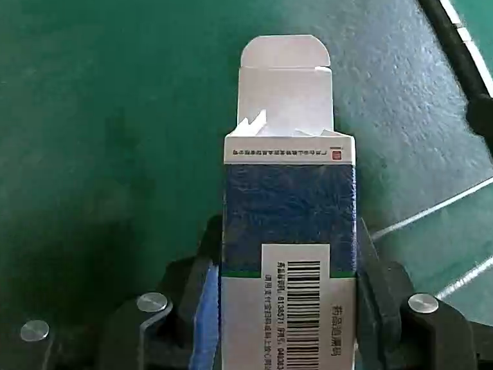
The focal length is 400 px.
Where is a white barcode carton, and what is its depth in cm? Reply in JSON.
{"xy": [290, 175], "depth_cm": 10.0}
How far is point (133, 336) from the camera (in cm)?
6.5
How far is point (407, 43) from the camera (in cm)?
20.7
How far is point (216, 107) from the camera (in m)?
0.156
